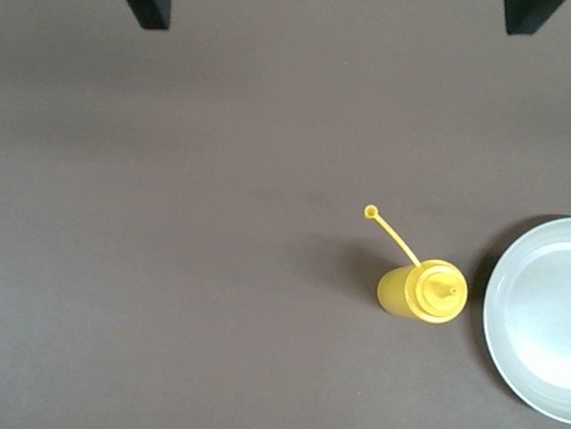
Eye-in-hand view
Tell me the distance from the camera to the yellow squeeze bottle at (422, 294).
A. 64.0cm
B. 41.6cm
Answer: B. 41.6cm
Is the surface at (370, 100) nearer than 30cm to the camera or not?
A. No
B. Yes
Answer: A. No
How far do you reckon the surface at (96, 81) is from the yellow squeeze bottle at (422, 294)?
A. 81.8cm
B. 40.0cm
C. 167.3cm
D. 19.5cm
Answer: B. 40.0cm
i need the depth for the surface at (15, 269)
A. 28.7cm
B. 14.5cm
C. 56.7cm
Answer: C. 56.7cm
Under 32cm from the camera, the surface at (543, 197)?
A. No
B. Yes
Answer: A. No
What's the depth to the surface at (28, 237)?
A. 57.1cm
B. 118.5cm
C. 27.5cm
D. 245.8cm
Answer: A. 57.1cm
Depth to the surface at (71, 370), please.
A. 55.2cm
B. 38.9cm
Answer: A. 55.2cm
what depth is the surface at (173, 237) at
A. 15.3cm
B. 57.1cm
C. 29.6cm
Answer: B. 57.1cm
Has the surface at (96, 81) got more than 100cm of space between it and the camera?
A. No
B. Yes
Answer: A. No
